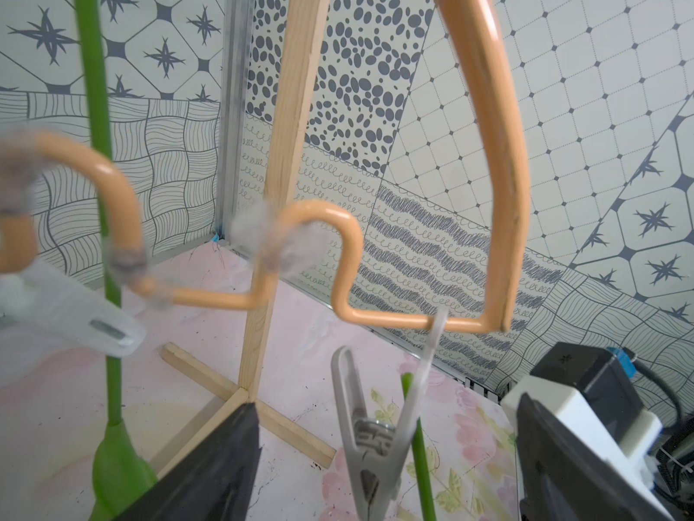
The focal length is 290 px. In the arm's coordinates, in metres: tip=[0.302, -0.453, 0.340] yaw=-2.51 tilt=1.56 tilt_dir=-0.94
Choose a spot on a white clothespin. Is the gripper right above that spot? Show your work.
White clothespin: pixel (379, 482)
Where the gripper would land: (377, 449)
Offset right in the image ≈ 0.003 m
Offset up in the image ≈ -0.006 m
Image right, in the arm's axes = (cos(yaw), sin(yaw)) = (cos(-2.51), sin(-2.51)) = (-0.807, -0.590)
Image up, in the arm's axes = (-sin(yaw), cos(yaw)) = (0.590, -0.807)
Move = offset right * image right + offset up * image up = 0.003 * (-0.807, -0.590) + (-0.006) * (0.590, -0.807) = (-0.006, 0.003) m
New position = tip + move = (0.302, -0.453) + (-0.006, 0.003) = (0.296, -0.450) m
Distance to move = sqrt((-0.006)^2 + 0.003^2) = 0.007 m
Lined up (within 0.02 m)? 0.007 < 0.02, so yes
